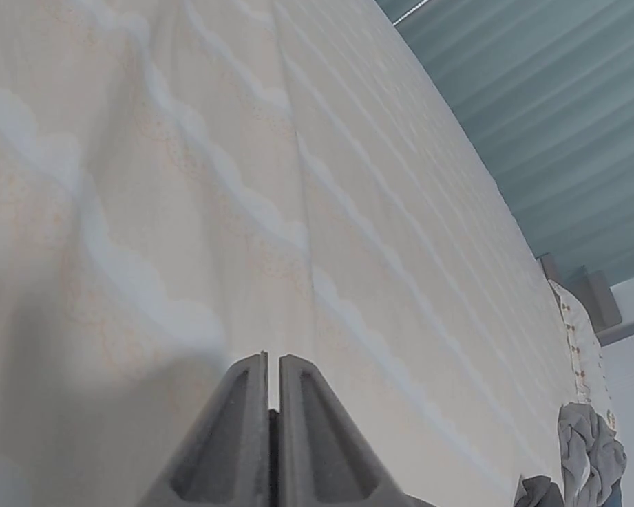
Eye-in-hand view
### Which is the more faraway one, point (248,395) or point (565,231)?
Point (565,231)

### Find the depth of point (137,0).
0.148 m

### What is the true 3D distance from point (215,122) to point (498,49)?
1.437 m

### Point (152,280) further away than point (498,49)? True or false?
False

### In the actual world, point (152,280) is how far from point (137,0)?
0.156 m

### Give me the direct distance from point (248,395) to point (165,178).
0.095 m

